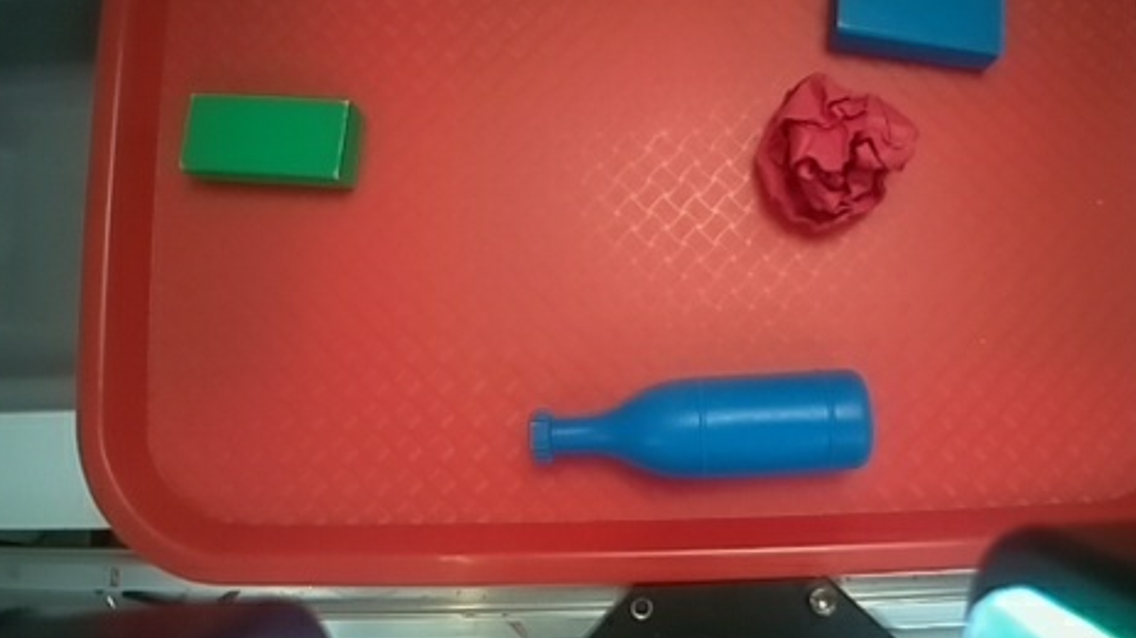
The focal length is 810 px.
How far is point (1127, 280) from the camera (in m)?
0.291
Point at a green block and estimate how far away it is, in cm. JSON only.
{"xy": [273, 136], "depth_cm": 27.9}
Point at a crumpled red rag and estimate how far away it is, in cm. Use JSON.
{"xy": [837, 153], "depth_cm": 26.2}
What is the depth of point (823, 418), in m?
0.261
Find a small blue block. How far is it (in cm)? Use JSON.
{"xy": [916, 15], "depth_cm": 28.7}
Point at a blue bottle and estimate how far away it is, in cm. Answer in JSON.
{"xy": [715, 425], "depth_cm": 26.1}
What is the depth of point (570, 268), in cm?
28.9
